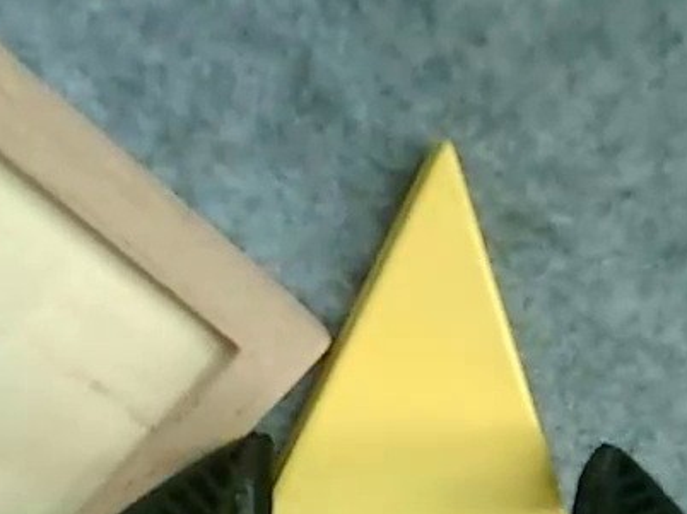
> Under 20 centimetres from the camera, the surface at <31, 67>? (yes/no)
Yes.
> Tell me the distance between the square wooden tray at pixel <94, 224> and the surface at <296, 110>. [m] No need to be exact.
0.03 metres.
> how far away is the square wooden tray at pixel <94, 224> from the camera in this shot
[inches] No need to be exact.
4 inches.
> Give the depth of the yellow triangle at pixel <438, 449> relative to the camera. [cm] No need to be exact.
12 centimetres.
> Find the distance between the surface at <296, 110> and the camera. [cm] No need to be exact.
11 centimetres.
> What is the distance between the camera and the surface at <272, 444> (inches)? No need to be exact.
5 inches.
